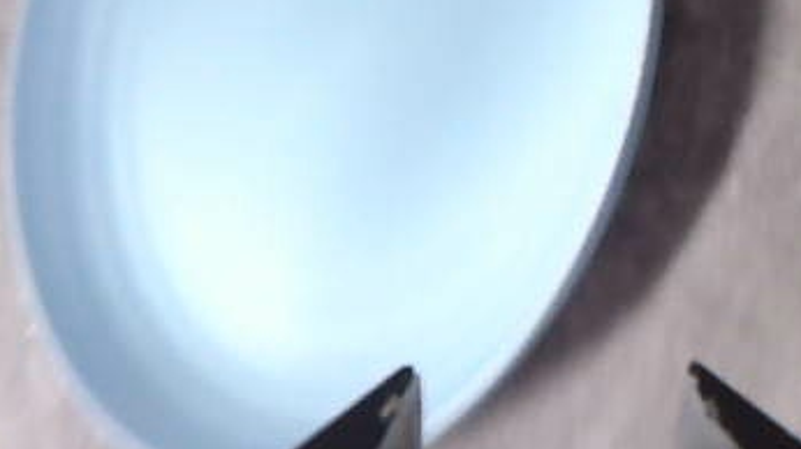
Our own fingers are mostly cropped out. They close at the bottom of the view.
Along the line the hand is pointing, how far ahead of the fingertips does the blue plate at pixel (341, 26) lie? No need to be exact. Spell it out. sixteen centimetres
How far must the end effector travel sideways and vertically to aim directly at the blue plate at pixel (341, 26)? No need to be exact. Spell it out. five centimetres left, one centimetre up
